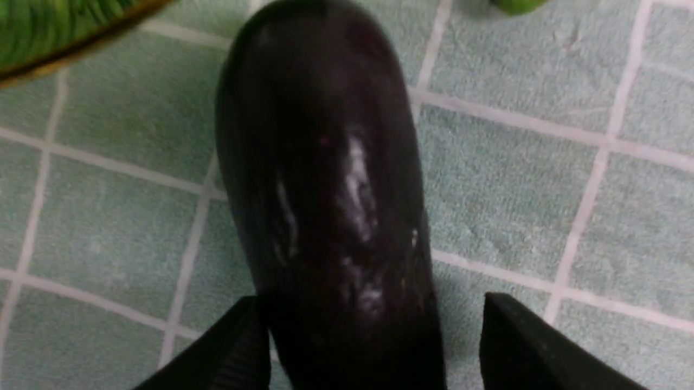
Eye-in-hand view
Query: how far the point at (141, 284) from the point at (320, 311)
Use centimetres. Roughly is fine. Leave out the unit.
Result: 7
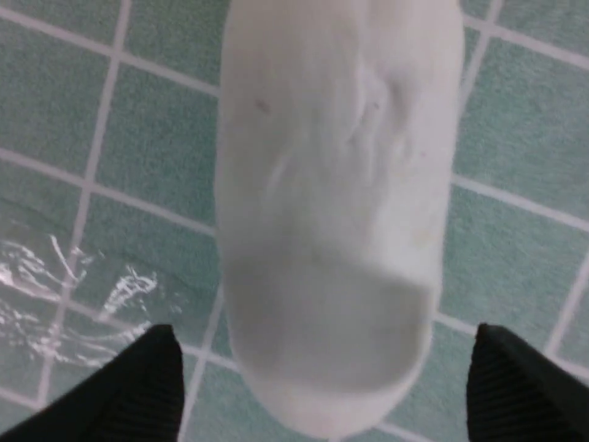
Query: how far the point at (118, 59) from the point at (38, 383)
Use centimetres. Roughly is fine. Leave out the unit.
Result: 11
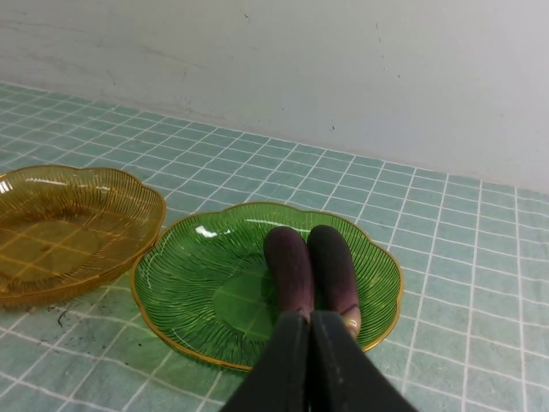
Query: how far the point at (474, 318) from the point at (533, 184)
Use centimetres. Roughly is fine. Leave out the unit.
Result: 35
